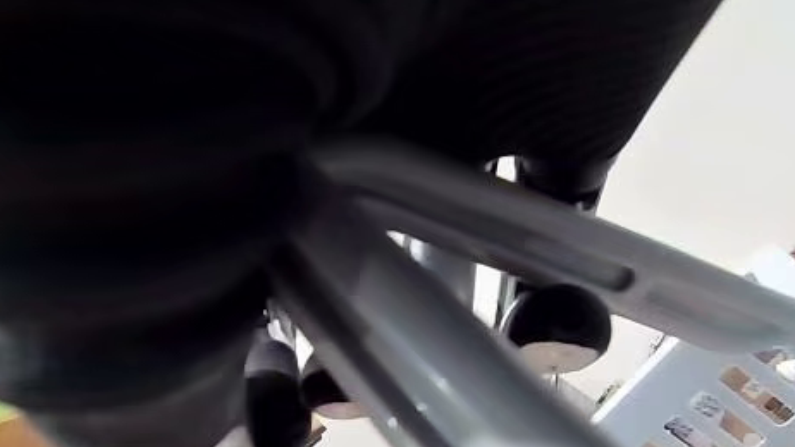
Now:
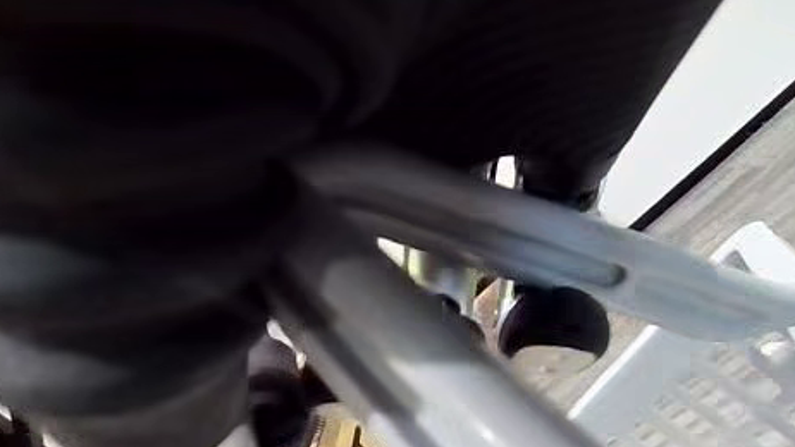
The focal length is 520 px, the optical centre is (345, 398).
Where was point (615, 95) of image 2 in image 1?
on the gripper
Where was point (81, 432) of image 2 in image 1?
on the gripper
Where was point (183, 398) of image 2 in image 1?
on the gripper
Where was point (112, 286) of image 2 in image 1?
on the gripper
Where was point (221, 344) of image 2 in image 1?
on the gripper
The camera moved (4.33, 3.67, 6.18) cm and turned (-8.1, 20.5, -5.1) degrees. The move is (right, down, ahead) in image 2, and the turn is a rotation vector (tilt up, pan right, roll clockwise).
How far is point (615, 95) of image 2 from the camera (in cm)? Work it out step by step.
Same point in image 1: it moves with the camera, so can't triangulate
Depth by eye ≈ 6.6 cm
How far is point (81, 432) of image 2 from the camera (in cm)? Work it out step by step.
Same point in image 1: it moves with the camera, so can't triangulate
Depth by eye ≈ 6.5 cm
